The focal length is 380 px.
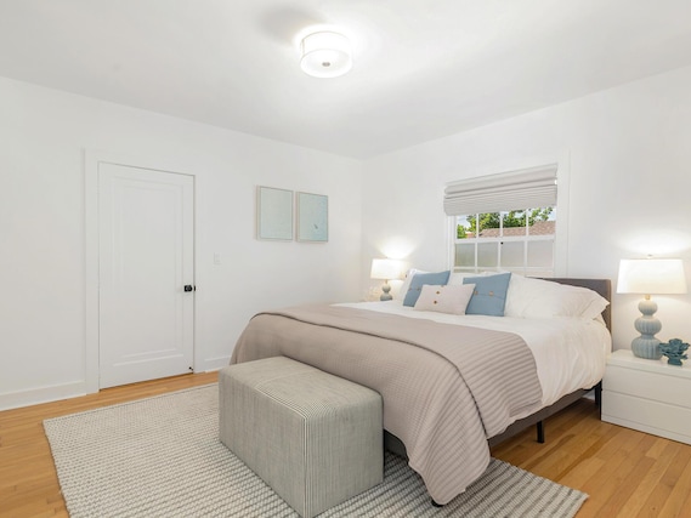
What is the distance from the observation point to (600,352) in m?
2.67

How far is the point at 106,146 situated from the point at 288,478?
3019 mm

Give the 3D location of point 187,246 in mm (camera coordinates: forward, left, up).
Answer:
(3649, 1527, 117)

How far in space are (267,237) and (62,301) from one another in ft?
6.38

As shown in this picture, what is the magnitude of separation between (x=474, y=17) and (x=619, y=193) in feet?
6.08

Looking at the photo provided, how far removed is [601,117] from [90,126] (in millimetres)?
4129

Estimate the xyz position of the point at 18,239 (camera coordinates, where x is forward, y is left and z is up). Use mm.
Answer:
(2797, 2466, 146)

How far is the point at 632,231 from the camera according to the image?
9.76 feet

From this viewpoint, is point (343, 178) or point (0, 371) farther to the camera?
point (343, 178)

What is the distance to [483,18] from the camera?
7.02 ft

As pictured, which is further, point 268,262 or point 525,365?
point 268,262

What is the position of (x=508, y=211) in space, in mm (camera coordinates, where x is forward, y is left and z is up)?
(3819, -1577, 460)

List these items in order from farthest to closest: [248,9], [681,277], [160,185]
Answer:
[160,185], [681,277], [248,9]

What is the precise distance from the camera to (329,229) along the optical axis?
4.82 meters

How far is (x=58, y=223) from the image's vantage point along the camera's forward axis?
2963 millimetres

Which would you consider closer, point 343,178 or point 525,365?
point 525,365

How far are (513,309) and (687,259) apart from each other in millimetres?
1161

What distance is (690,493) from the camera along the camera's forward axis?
189 cm

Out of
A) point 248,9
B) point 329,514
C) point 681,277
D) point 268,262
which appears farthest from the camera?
point 268,262

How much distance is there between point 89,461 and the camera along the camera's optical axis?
2015 mm

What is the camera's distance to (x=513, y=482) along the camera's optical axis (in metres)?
1.92

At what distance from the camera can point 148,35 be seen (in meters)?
2.24

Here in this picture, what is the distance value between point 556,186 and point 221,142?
3.16 meters
